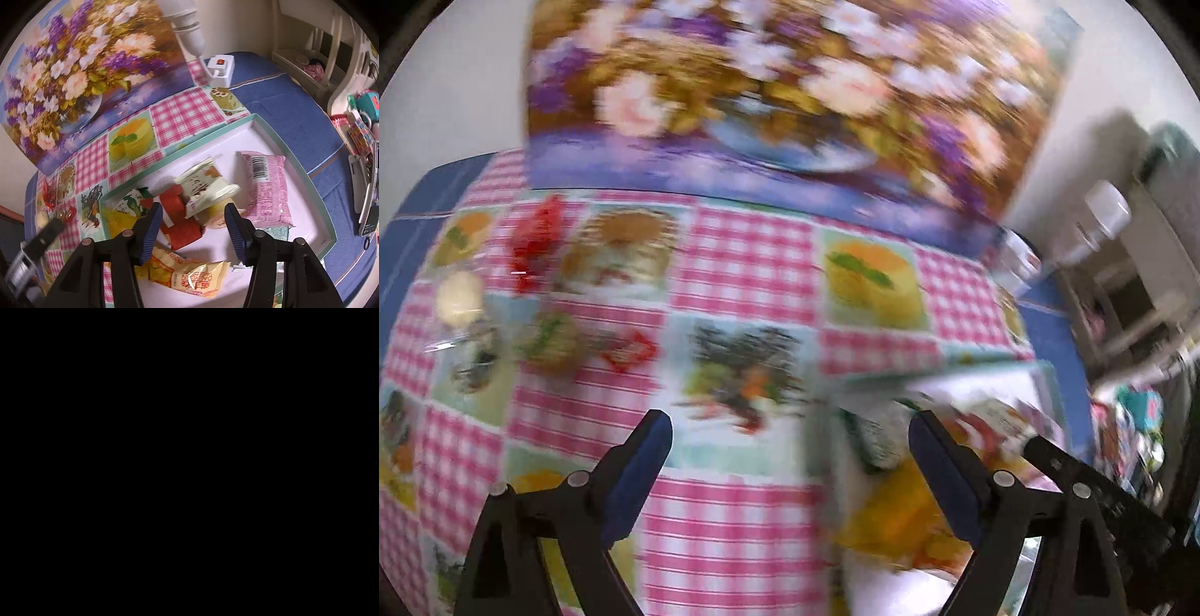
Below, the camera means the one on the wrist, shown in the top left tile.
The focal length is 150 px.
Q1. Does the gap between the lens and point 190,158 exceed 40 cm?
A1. Nope.

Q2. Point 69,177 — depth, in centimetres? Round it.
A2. Approximately 29 cm.

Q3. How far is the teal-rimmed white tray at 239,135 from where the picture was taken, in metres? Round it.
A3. 0.22 m or so.

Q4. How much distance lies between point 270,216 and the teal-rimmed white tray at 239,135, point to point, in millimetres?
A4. Estimated: 136 mm.

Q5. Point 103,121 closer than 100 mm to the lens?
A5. Nope.

